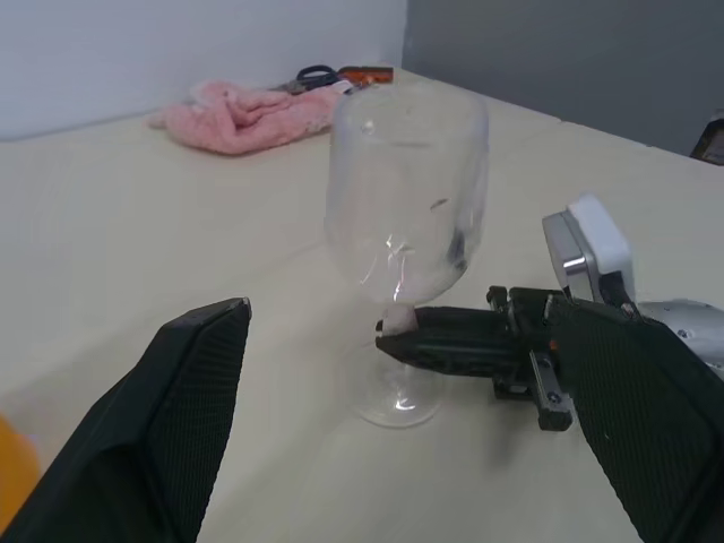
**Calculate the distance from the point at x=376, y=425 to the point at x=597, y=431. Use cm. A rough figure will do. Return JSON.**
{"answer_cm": 19}

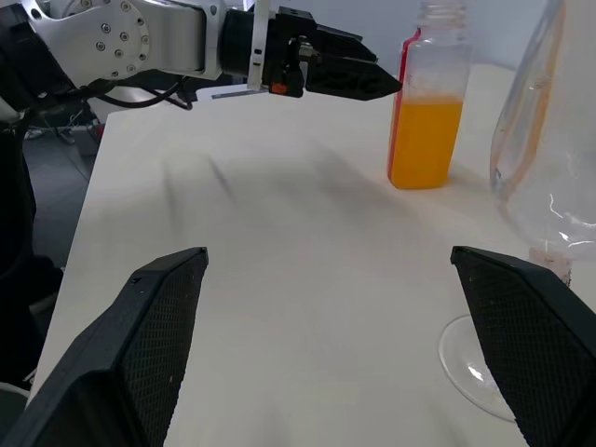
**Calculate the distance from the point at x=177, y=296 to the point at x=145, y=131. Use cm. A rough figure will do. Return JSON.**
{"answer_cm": 51}

